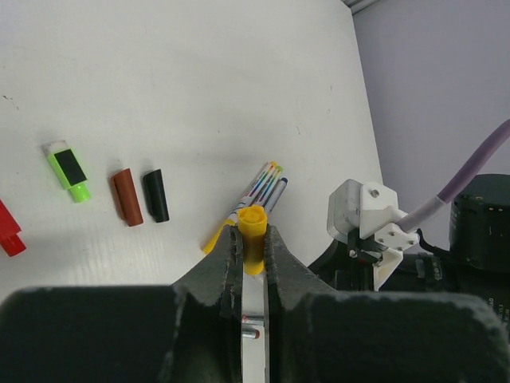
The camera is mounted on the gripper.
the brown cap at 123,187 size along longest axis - 0.04 metres
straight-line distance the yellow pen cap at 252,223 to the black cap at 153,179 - 0.14 metres
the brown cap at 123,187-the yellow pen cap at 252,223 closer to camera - the yellow pen cap
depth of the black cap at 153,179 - 0.24 metres
